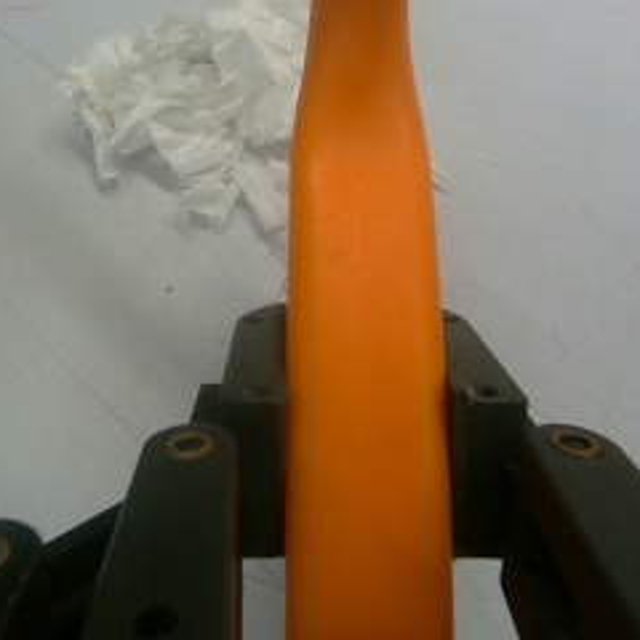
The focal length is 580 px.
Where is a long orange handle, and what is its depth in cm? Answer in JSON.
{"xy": [366, 268], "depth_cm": 8.6}
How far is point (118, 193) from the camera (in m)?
0.238
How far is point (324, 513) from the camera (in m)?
0.075
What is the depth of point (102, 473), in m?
0.181
